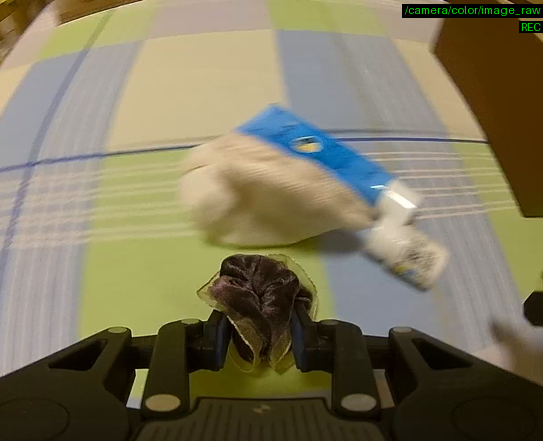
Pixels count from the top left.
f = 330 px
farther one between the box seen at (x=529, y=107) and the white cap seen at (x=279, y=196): the box
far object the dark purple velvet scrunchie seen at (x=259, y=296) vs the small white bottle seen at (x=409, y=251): the small white bottle
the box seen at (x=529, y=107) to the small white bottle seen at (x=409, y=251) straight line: 176 mm
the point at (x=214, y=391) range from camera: 154 mm
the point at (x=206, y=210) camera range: 173 mm
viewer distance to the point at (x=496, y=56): 230 mm
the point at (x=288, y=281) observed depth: 138 mm
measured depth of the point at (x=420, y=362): 73 mm
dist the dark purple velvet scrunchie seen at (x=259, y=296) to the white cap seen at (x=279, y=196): 45 mm
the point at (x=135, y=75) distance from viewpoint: 280 mm
